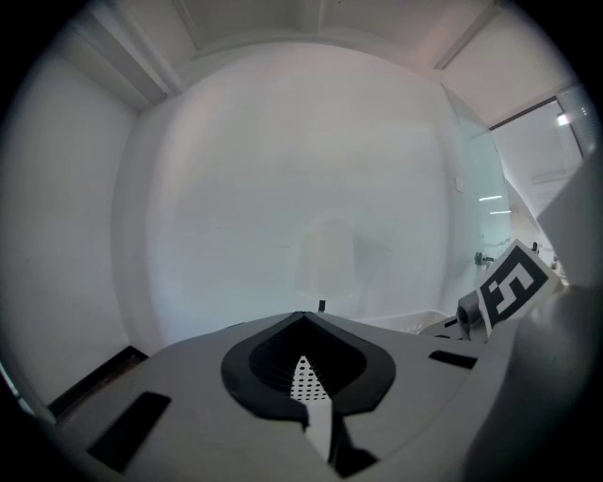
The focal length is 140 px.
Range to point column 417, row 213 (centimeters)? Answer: Roughly 58 centimeters from the viewpoint.
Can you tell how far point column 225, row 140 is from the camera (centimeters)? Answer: Maybe 53 centimeters.
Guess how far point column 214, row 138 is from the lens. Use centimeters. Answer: Roughly 53 centimeters from the viewpoint.
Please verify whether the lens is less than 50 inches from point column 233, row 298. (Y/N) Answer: Y
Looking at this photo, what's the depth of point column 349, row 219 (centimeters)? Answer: It's 57 centimeters away.
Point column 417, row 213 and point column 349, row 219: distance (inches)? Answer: Straight line: 15 inches.
